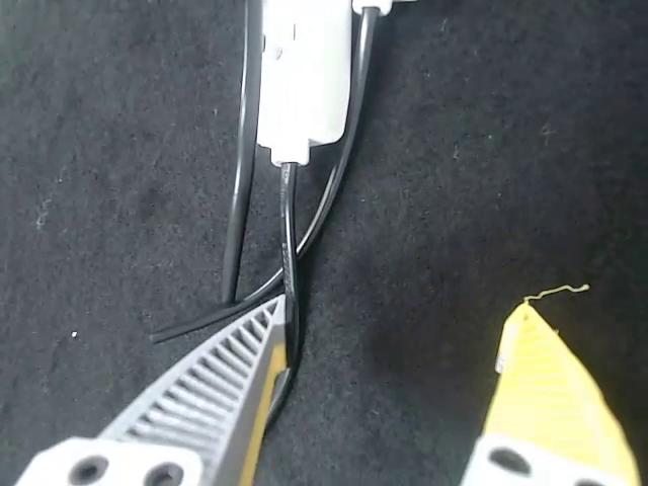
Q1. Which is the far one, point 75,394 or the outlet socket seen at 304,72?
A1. point 75,394

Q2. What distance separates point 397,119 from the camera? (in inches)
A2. 5.7 inches

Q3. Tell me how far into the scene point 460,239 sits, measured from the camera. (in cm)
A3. 13.4 centimetres

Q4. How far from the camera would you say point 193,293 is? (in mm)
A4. 165 millimetres

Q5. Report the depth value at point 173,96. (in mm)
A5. 178 millimetres

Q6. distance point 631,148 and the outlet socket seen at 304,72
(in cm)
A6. 9.1 centimetres

